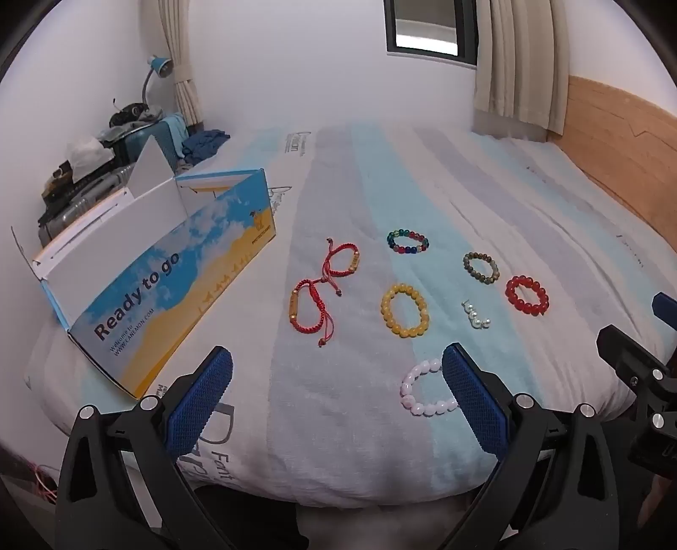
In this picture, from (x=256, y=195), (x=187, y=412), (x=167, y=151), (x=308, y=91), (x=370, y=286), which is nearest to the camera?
(x=187, y=412)

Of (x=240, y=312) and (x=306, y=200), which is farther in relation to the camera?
(x=306, y=200)

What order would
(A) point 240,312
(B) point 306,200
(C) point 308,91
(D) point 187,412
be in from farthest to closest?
(C) point 308,91 > (B) point 306,200 > (A) point 240,312 > (D) point 187,412

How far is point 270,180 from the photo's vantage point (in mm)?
691

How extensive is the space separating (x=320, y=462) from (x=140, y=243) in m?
0.46

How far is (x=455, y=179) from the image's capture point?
2.213ft

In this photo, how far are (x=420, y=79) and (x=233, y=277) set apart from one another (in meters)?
1.29

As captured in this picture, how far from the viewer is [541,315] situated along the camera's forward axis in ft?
0.90

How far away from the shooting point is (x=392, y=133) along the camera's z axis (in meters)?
1.03

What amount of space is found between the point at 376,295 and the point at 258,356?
0.16 m

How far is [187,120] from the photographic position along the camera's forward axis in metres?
0.93

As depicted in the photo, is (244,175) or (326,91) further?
(326,91)

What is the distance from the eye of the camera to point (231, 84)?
3.113 feet

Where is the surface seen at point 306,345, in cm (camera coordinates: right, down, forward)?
(-3.3, 7.3, 26.2)

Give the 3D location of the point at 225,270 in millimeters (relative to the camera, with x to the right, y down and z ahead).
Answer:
(-150, -6, 323)

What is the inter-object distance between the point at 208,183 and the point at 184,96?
3.141ft

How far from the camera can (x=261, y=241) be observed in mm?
396

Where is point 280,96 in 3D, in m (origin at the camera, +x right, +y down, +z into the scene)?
(-0.277, -0.862, 1.025)

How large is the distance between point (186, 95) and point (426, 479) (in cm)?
147.0

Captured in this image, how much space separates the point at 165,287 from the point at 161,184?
0.974 ft

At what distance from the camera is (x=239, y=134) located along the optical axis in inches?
43.02

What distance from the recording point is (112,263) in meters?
0.32

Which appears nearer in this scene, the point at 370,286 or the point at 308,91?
the point at 370,286
